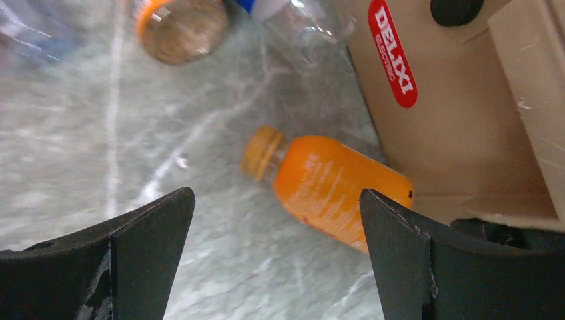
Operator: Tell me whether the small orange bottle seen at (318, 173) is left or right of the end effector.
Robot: Should be right.
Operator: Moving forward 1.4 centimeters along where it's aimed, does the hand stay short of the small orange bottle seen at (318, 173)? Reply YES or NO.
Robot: YES
